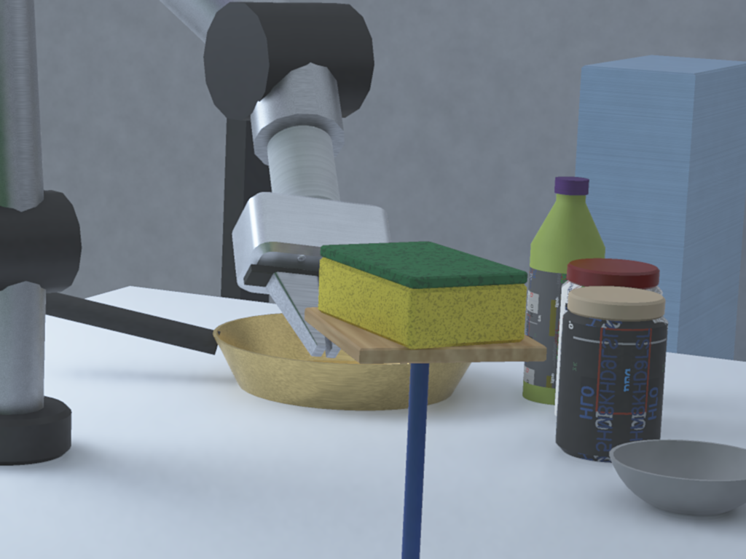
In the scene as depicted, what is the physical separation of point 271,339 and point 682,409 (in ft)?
1.263

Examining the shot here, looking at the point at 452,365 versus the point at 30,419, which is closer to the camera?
the point at 30,419

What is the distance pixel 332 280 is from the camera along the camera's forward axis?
46.13 inches

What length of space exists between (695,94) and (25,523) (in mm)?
2425

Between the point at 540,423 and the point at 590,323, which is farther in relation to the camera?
the point at 540,423

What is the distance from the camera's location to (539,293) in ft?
6.369

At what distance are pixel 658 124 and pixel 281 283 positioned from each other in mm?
2494

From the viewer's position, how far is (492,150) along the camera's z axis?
4591mm

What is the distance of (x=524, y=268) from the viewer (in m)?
4.597

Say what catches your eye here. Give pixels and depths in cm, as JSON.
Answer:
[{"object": "jar", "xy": [610, 370], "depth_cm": 173.4}, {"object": "bowl", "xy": [683, 466], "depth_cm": 168.0}]

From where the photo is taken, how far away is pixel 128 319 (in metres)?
1.975

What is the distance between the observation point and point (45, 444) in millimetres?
1671

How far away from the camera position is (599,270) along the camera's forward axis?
6.020ft

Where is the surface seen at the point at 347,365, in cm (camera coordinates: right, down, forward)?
(-2.1, 7.2, 186.2)

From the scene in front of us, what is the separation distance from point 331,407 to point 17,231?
1.200 feet

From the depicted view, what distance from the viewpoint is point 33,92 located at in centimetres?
166.4

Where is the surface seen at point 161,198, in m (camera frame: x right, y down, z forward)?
(-0.470, -0.180, 4.934)

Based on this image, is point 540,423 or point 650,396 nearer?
point 650,396
